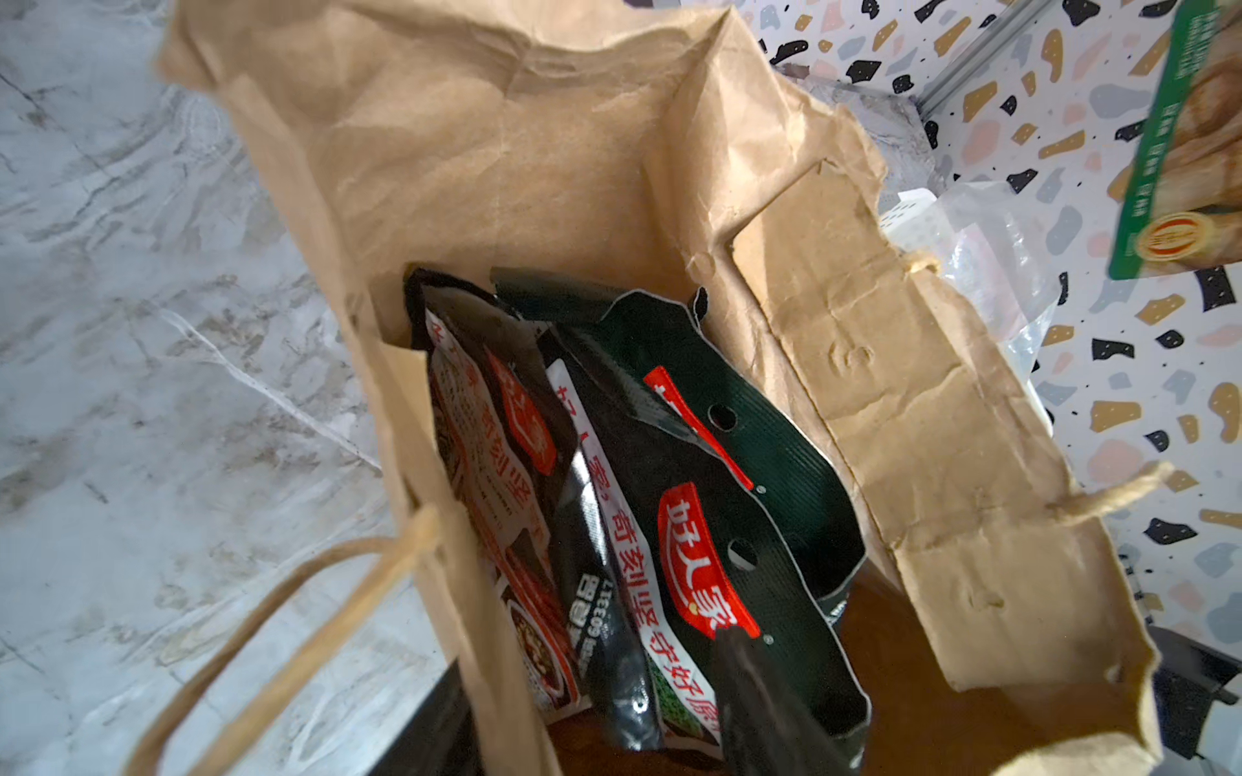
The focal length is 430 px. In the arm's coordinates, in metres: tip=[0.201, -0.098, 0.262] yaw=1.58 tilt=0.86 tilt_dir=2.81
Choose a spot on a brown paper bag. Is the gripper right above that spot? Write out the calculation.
Brown paper bag: pixel (597, 141)
Going straight down, the gripper lands at: (490, 587)
Gap right in the image ≈ -0.003 m
Gap up in the image ≈ 0.142 m
Image right, in the arm's axes = (cos(yaw), sin(yaw)) = (cos(1.58), sin(1.58)) = (-0.009, 1.000)
Image up, in the arm's axes = (-sin(yaw), cos(yaw)) = (-1.000, -0.009)
Move = gap right × image right + gap up × image up = -0.003 × (-0.009, 1.000) + 0.142 × (-1.000, -0.009) = (-0.142, -0.004) m
Goal = tip + move = (0.201, -0.098) + (-0.142, -0.004) = (0.059, -0.102) m
Distance to move = √((-0.142)² + (-0.004)²) = 0.142 m
Lined up (within 0.02 m)? 0.142 ≥ 0.02, so no
